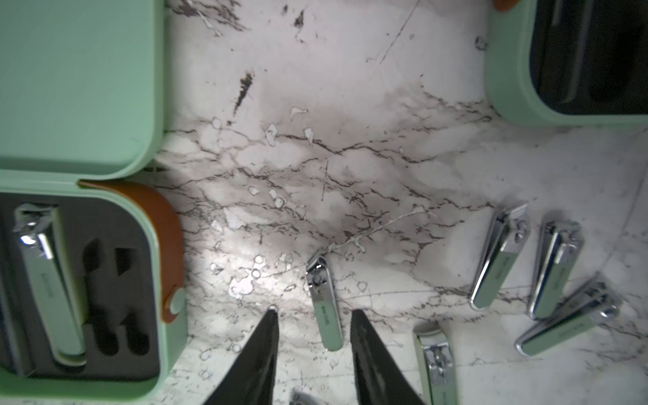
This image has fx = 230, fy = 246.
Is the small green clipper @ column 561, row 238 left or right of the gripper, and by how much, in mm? 124 right
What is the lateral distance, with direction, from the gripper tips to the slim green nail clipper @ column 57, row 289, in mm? 126 left
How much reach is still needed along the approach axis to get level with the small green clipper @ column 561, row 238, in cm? 3.3
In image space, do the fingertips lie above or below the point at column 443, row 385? above
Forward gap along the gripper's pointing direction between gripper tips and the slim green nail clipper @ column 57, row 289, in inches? 0.6
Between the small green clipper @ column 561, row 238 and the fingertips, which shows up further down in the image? the fingertips
